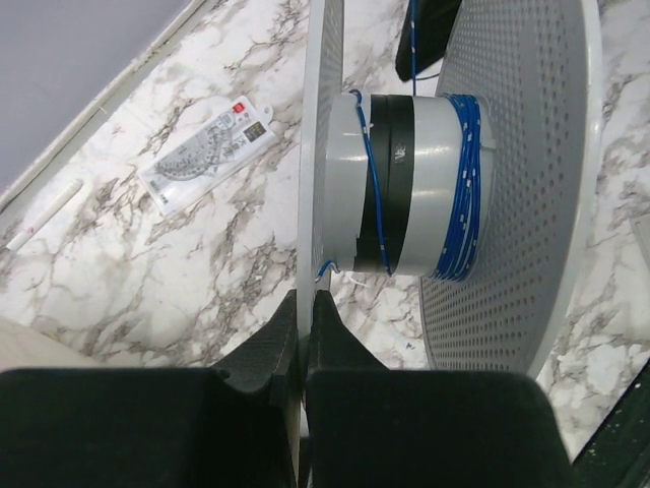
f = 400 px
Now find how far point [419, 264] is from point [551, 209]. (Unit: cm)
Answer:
Around 6.2 cm.
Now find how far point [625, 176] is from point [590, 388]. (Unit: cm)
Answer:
Around 25.4 cm.
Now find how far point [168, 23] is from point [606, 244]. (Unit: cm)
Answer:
Around 64.5 cm.
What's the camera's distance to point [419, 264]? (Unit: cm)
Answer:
Around 16.3 cm.
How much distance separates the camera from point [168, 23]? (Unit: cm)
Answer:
Around 55.9 cm.
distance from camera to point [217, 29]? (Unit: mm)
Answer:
Around 548 mm.
